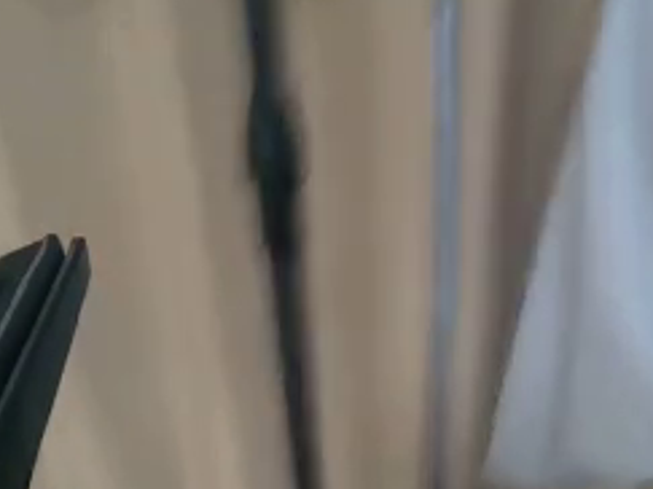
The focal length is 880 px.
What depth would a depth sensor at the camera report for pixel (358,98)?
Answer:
69.7 centimetres
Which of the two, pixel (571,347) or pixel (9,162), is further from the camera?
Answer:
Pixel (9,162)
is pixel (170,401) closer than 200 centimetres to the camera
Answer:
Yes
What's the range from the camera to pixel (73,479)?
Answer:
107.4 centimetres
